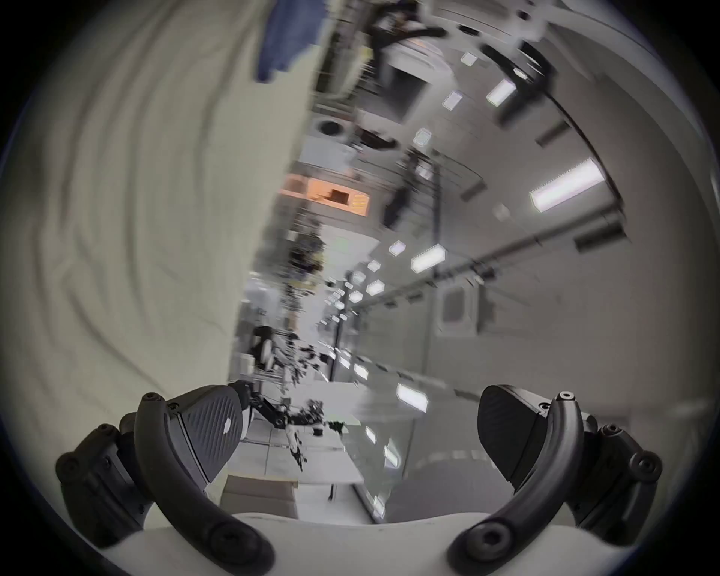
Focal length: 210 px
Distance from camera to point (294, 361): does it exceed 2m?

yep

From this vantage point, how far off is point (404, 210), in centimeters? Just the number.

710.2

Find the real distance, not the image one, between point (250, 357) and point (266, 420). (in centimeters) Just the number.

150.5

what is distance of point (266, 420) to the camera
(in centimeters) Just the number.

331.1

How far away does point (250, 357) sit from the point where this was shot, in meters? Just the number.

2.919

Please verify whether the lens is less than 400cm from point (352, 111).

yep

